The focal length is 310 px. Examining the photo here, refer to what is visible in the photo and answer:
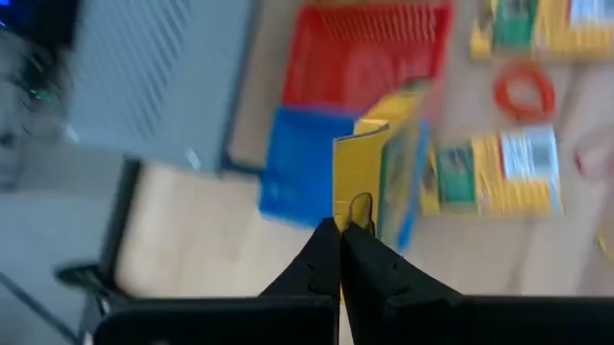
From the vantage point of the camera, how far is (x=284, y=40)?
393mm

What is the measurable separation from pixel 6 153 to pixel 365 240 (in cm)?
265.0

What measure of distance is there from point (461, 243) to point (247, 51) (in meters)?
0.262

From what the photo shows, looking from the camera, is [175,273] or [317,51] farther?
[175,273]

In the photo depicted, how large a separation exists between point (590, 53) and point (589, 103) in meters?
0.044

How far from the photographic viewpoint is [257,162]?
1.299ft

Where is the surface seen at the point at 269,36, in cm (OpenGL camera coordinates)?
(-5.2, 18.0, -40.1)

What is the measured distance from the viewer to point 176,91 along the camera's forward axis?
0.271 meters

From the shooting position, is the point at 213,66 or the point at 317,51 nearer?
the point at 213,66

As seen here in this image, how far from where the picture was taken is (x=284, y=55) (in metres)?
0.392

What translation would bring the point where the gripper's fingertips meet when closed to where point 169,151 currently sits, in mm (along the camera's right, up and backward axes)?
(-133, 40, -162)

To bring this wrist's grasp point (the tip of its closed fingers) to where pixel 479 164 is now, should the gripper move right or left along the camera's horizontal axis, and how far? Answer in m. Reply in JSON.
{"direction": "right", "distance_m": 0.150}

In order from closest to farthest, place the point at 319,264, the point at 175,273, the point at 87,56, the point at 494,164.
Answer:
1. the point at 319,264
2. the point at 494,164
3. the point at 87,56
4. the point at 175,273

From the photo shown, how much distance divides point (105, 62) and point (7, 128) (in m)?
2.336

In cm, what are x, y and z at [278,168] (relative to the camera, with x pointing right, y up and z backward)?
(-3.2, 0.8, -32.8)

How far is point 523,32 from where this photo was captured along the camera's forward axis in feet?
0.931

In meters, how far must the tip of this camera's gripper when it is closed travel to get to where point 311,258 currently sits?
0.036

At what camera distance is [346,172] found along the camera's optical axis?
96 mm

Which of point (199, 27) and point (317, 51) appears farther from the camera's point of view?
point (317, 51)

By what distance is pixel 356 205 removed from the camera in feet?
0.334

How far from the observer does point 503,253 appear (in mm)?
283

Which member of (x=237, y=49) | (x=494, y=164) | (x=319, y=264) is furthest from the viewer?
(x=494, y=164)

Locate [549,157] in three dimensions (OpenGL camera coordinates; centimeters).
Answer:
(20.9, 1.6, -26.7)

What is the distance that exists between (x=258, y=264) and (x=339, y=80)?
242 mm

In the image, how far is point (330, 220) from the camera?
104 mm

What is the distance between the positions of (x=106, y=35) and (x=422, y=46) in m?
0.326

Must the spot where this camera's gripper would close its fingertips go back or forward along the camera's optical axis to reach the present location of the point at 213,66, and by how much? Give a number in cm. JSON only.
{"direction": "forward", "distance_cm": 14.7}
